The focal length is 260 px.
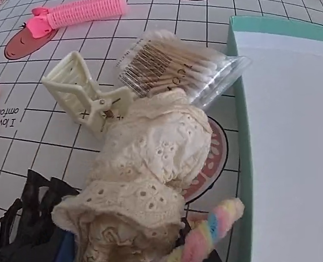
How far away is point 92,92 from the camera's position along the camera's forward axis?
15.5 centimetres

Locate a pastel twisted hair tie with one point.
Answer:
(201, 238)

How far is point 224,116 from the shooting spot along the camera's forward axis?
7.27 inches

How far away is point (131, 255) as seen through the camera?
9.1 cm

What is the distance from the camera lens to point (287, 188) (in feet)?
0.502

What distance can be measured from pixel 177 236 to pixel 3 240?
129mm

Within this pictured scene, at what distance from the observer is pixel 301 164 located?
15.9 centimetres

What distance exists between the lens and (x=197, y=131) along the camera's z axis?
0.111m

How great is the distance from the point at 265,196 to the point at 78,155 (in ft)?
0.427

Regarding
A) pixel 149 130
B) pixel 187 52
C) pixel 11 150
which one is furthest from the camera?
pixel 11 150

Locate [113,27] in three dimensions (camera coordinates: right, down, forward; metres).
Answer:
(-0.045, -0.105, 0.246)

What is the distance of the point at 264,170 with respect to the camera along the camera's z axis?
0.160 m

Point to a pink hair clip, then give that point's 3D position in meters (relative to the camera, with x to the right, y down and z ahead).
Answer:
[82, 11], at (-0.076, -0.125, 0.239)

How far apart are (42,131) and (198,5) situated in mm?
197

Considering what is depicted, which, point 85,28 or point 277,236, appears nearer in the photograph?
point 277,236

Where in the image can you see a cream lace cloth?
(150, 153)

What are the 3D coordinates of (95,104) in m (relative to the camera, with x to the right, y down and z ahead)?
(-0.039, -0.016, 0.152)

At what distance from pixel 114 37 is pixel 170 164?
0.175m

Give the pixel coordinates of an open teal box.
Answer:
(244, 161)

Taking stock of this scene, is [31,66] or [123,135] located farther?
[31,66]

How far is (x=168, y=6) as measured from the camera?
255 mm
